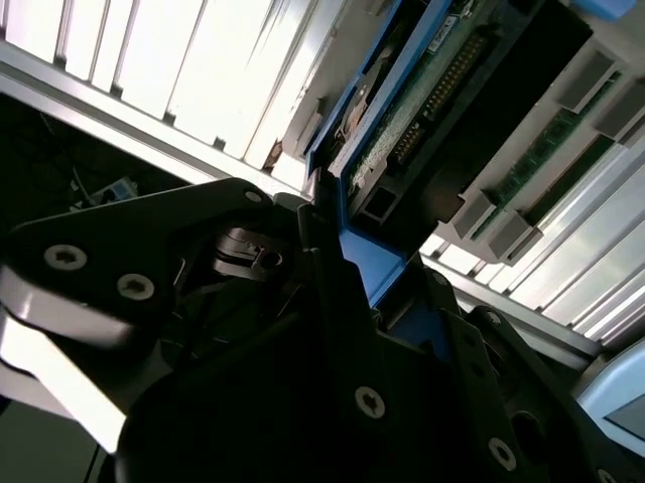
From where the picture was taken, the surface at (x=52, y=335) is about 2.6 inches away.
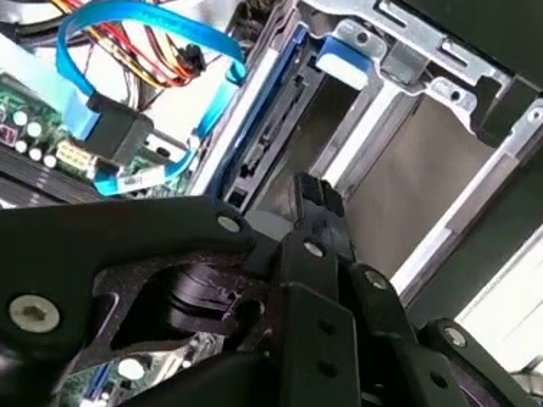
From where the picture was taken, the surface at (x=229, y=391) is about 3.2 inches away.
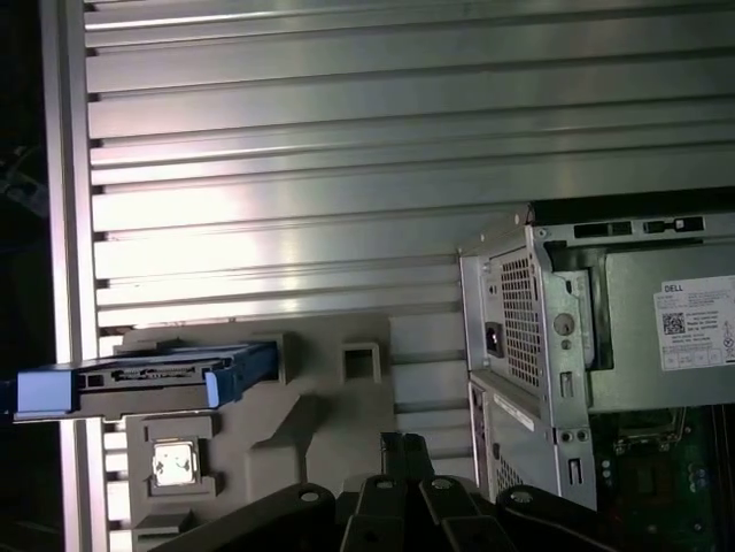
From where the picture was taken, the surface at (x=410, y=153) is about 15.0 inches away.
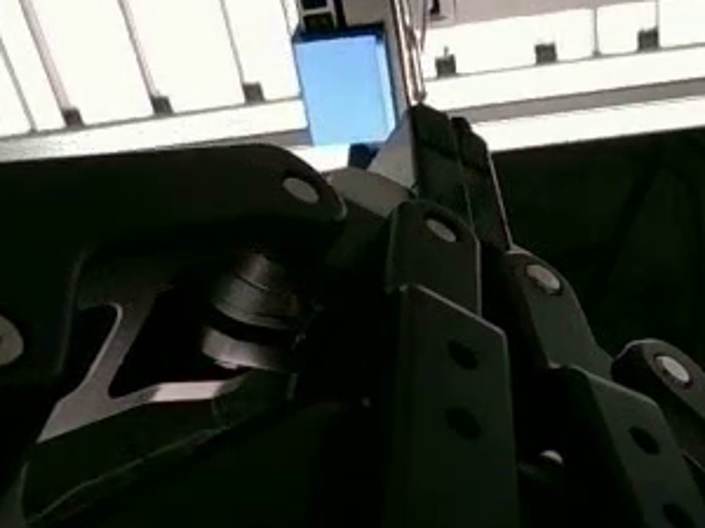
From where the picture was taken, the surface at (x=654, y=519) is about 3.2 inches away.
